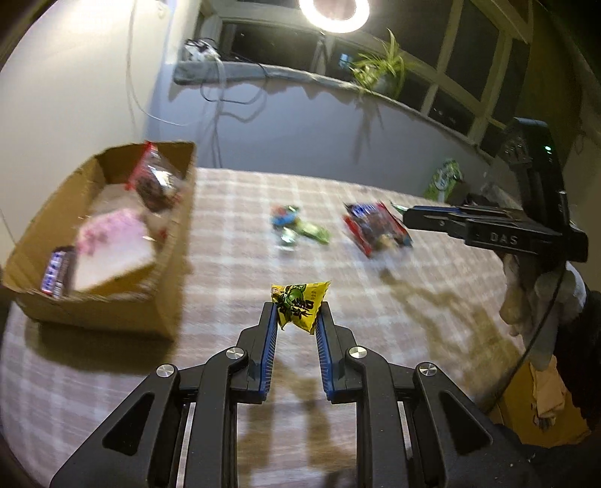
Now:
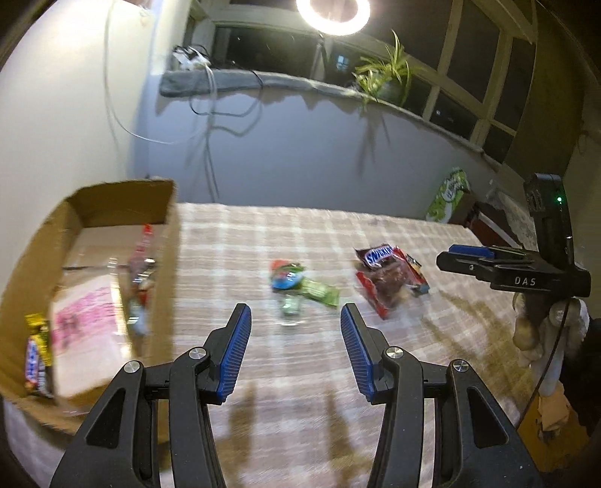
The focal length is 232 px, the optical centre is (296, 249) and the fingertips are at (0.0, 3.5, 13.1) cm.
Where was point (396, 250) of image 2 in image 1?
[380, 205]
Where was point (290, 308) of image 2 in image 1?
[287, 239]
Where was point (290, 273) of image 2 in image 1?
[288, 212]
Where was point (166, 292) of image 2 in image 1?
[182, 225]
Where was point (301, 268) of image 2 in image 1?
[297, 210]
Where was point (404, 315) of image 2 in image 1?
[389, 259]
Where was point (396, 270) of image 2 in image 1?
[379, 217]
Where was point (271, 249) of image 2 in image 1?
[272, 200]
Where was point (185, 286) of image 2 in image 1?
[199, 222]
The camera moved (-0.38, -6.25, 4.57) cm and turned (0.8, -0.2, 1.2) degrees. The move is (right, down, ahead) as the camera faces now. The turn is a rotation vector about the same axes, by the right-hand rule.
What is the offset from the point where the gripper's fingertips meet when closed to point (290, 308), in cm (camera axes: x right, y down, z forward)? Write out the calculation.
In image 1: (287, 239)
Lens distortion: small
Corrected for the turn = (287, 239) rotated by (-0.8, 0.2, -1.2) degrees = (288, 242)
Shift in y = 242 - 308 = -66 px
Pixels from centre = 242 - 249 = -7 px
Depth = (focal length * move down - pixels from centre * move ahead) / shift = (232 * (-6.25) - (-7) * 4.57) / (-66) = (-1450 - (-31.99)) / (-66) = -1418.01 / (-66) = 21.5 cm
Right of the camera = (x - centre x) * depth / focal length = (290 - 296) * 21.5 / 232 = -0.6 cm
Down from the camera = (y - centre y) * depth / focal length = (308 - 249) * 21.5 / 232 = 5.5 cm
Offset = (right, down, depth) - fingertips = (-0.6, 5.5, 21.5) - (0.0, 3.5, 13.1) = (-0.6, 2.0, 8.4) cm
If I closed now, would that point be between the fingertips? no
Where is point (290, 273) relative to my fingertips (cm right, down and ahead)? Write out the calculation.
In image 1: (288, 212)
Lens distortion: small
Corrected for the turn = (288, 212) rotated by (-0.8, 0.2, -1.2) degrees = (288, 215)
Shift in y = 215 - 273 = -58 px
Pixels from centre = 215 - 249 = -34 px
Depth = (focal length * move down - pixels from centre * move ahead) / shift = (232 * (-6.25) - (-34) * 4.57) / (-58) = (-1450 - (-155.38)) / (-58) = -1294.62 / (-58) = 22.3 cm
Right of the camera = (x - centre x) * depth / focal length = (290 - 296) * 22.3 / 232 = -0.6 cm
Down from the camera = (y - centre y) * depth / focal length = (273 - 249) * 22.3 / 232 = 2.3 cm
Offset = (right, down, depth) - fingertips = (-0.6, 2.3, 22.3) - (0.0, 3.5, 13.1) = (-0.6, -1.2, 9.2) cm
If I closed now, would that point be between the fingertips? no
